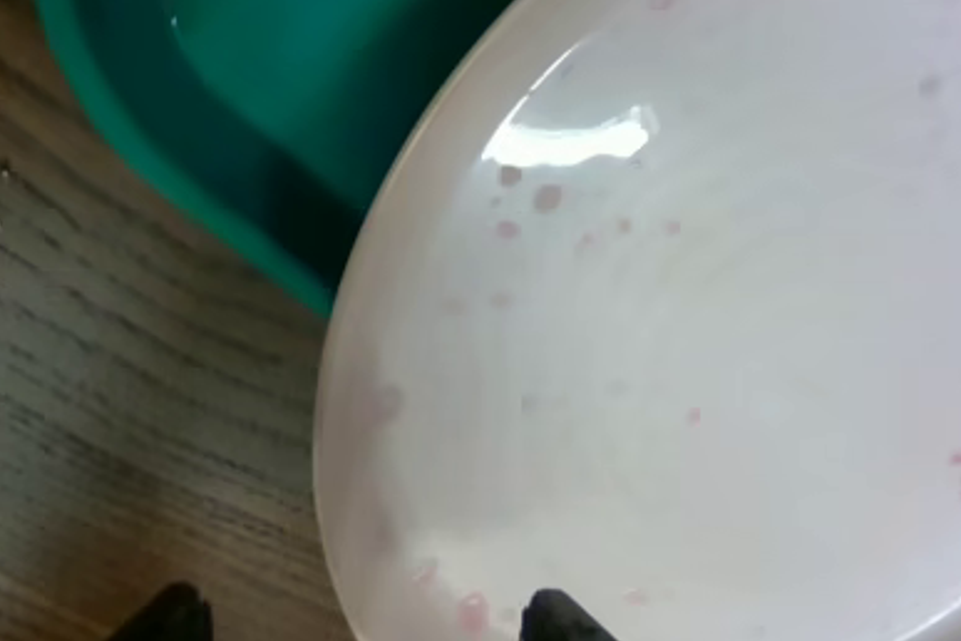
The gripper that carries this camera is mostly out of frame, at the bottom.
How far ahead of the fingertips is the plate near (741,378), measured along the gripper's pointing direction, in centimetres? Approx. 6.2 centimeters.
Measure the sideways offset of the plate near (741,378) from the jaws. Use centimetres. Right 7.1 centimeters.
